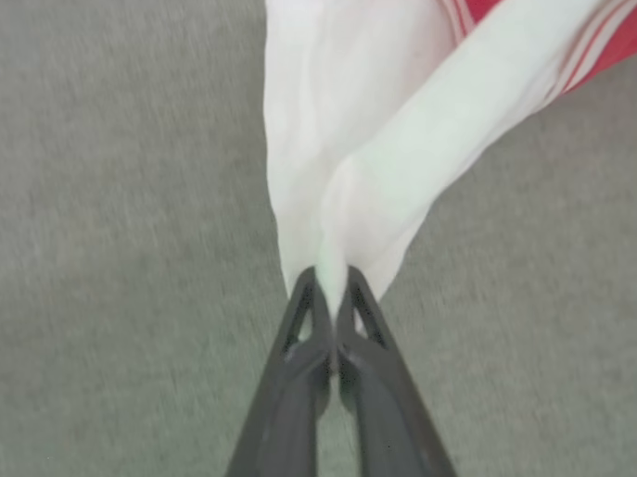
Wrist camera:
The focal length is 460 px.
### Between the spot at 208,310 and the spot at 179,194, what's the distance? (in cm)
5 centimeters

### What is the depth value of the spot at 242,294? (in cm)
17 centimeters

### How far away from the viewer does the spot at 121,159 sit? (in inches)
7 inches

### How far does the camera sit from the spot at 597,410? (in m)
0.16 meters

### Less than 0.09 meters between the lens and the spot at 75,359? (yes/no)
no

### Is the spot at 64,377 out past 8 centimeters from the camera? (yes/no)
yes

